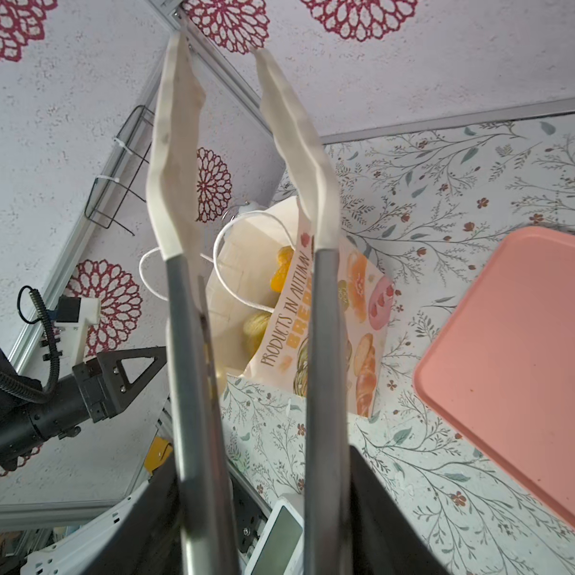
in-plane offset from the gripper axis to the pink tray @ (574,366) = 35.1 cm right and 15.7 cm down
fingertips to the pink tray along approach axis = 21.7 cm
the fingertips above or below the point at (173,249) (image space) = below
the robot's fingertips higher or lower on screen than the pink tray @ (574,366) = lower
